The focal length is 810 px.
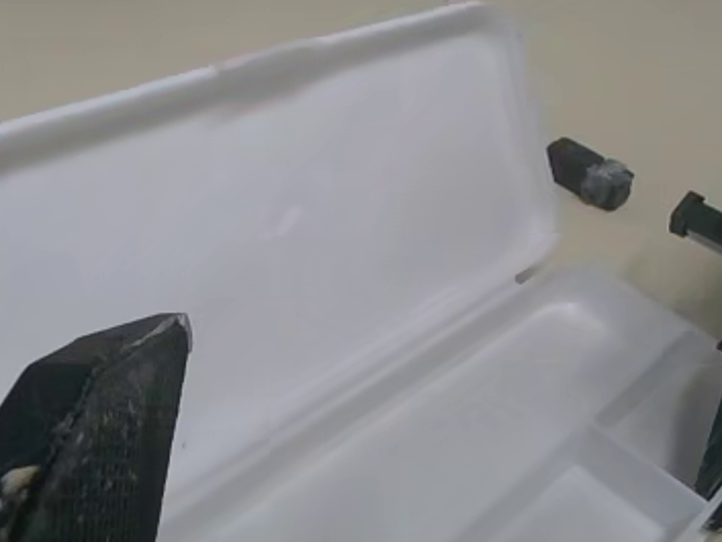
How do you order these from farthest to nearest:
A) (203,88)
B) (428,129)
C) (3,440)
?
(428,129)
(203,88)
(3,440)

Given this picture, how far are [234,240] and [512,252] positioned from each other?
111 mm

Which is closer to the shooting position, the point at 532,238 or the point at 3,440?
the point at 3,440

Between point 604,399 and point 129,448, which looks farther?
point 604,399

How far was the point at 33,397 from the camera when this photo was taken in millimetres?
73

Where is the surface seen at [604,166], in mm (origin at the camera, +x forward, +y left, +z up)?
(323, -99, 42)

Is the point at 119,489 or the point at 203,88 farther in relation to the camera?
the point at 203,88

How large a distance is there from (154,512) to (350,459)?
0.422 ft

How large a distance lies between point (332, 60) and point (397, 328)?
8.1 cm

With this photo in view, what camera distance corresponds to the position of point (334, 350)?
0.757 feet

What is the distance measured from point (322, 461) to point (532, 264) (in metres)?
0.114

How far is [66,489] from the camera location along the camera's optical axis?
66 millimetres

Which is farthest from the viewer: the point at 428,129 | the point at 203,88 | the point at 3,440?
the point at 428,129

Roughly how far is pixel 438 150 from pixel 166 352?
169mm

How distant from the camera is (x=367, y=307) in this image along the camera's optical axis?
23.8 cm

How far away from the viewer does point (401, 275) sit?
246mm

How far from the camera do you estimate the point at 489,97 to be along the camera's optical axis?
10.32 inches

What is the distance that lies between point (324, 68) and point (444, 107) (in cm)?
4.9

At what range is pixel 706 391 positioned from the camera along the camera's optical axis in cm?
25.1

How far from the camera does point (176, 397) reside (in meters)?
0.099

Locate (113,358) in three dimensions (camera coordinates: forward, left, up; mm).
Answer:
(80, 24, -9)

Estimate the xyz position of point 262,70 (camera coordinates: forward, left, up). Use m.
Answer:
(0.201, 0.024, 0.050)

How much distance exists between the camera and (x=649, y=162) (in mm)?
363
